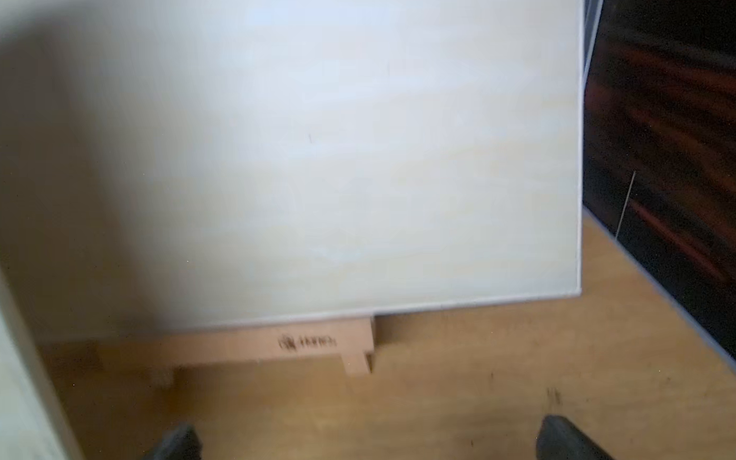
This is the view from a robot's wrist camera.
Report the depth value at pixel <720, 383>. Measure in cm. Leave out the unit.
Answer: 22.9
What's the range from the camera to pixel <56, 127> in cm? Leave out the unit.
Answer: 22.7
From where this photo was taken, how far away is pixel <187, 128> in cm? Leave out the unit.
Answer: 22.2
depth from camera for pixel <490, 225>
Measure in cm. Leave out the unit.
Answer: 22.3
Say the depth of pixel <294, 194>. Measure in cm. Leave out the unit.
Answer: 22.6
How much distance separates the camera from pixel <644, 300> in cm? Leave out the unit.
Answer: 29.1
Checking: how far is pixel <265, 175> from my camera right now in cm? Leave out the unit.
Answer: 22.4
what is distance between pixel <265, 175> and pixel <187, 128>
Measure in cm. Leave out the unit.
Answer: 5.6
